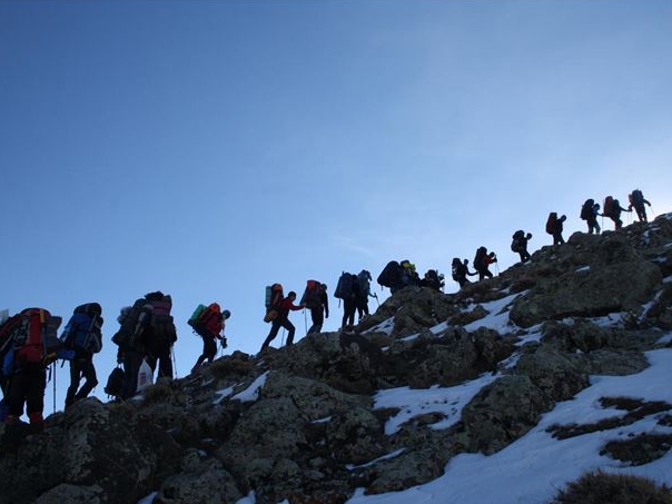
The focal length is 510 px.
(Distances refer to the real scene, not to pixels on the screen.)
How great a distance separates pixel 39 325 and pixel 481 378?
812 centimetres

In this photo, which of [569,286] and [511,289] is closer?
[569,286]

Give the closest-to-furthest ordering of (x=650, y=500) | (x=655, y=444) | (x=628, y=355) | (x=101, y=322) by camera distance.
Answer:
(x=650, y=500)
(x=655, y=444)
(x=628, y=355)
(x=101, y=322)

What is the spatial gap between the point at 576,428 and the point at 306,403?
4.88 meters

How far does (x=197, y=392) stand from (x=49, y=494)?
688 cm

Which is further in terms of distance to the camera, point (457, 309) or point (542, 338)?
point (457, 309)

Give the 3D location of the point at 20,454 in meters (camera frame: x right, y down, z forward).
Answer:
(-4.70, 3.02, 7.73)

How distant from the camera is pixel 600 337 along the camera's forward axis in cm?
1049

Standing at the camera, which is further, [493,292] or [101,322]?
[493,292]

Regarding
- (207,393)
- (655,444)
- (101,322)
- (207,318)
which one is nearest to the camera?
(655,444)

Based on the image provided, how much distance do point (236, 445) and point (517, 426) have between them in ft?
15.0

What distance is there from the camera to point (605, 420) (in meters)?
6.92

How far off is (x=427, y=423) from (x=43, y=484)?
5878 mm

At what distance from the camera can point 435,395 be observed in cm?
979

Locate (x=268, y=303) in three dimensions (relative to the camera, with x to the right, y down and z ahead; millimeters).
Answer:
(-2232, 1705, 16984)

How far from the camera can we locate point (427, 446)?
7.68 meters

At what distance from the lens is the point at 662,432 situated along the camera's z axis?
6.05 m

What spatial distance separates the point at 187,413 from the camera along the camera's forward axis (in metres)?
10.7

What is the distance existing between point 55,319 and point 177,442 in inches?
122

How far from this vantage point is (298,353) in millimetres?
12491

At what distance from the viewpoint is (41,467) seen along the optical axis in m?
7.54

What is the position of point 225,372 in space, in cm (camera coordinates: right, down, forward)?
(-317, 345, 1471)

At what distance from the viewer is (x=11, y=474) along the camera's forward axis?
24.8 feet
